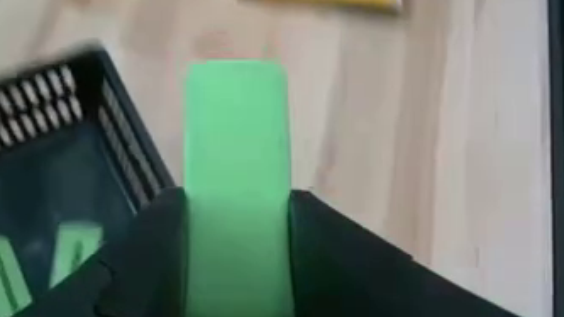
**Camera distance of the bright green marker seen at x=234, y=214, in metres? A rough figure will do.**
0.10m or so.

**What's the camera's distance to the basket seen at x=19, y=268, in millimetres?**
Maybe 258mm.

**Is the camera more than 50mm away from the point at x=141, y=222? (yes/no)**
yes

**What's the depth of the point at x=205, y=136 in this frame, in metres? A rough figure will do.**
The point at x=205, y=136 sits about 0.11m away.

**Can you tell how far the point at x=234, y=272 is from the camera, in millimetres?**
The camera is 97mm from the point at x=234, y=272.

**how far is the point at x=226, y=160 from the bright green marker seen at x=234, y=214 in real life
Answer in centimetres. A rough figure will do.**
approx 1cm

